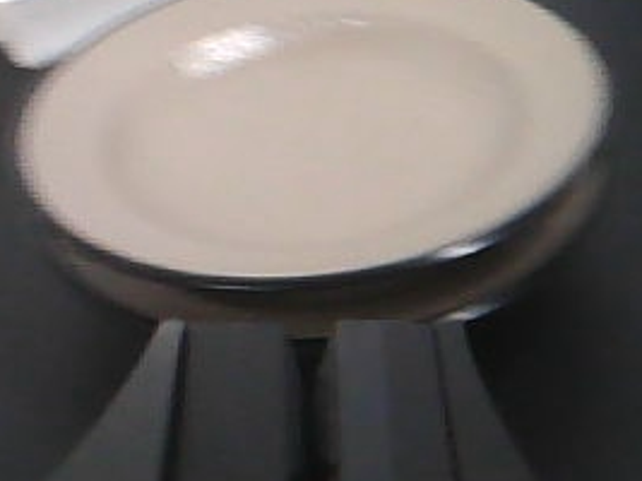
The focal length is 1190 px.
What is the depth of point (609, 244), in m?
0.477
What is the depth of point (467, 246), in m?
0.372
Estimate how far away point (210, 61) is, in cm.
52.0
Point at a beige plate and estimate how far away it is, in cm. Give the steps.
Pixel: (301, 126)
Edges: (20, 158), (607, 91)
Span in the image = sqrt((607 - 20)**2 + (158 - 91)**2) = 591 px
Actual span ~ 22.2 cm
Depth = focal length * actual span / span in the image = 1190 * 22.2 / 591 = 44.7 cm
